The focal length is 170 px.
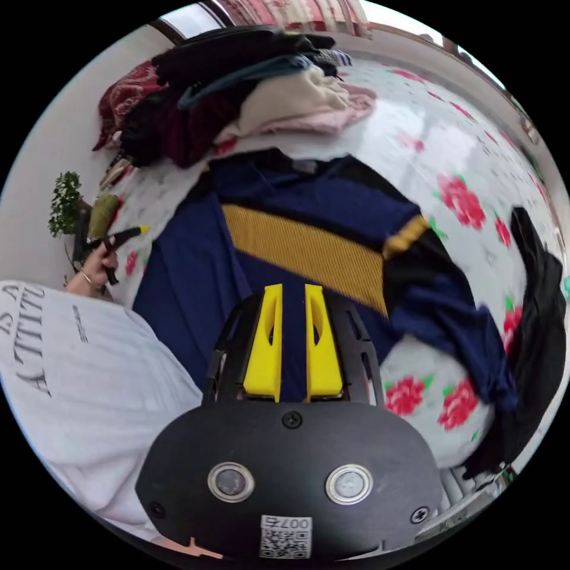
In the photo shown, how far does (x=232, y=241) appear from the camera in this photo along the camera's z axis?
339 millimetres

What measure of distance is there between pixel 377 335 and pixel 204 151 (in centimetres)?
71.6

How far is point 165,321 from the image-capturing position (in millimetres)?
372

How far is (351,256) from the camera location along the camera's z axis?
0.281 m

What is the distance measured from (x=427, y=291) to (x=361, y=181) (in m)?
0.258

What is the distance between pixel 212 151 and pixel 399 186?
57.5 cm

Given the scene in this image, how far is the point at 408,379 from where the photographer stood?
243 mm

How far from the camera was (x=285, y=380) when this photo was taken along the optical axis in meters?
0.289

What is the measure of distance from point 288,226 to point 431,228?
0.296 m

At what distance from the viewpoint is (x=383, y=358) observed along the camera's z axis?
0.259 metres

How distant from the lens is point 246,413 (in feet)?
0.150

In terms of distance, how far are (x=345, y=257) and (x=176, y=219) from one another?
46.7cm

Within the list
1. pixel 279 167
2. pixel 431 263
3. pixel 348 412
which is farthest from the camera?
pixel 279 167

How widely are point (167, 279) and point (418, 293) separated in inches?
22.55

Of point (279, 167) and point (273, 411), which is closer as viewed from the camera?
point (273, 411)

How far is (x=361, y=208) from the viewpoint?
0.283 metres

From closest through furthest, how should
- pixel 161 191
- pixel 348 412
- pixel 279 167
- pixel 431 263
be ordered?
pixel 348 412
pixel 431 263
pixel 279 167
pixel 161 191

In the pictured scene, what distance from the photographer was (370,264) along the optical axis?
0.892 feet

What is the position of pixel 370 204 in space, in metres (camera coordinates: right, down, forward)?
(0.166, -0.168, 0.279)

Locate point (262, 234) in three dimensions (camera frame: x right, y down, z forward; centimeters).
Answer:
(-4.9, -11.2, 32.2)

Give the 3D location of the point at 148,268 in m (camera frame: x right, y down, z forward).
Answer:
(-0.439, -0.066, 0.417)

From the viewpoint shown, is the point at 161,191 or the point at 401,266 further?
the point at 161,191

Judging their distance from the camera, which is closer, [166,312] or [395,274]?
[395,274]
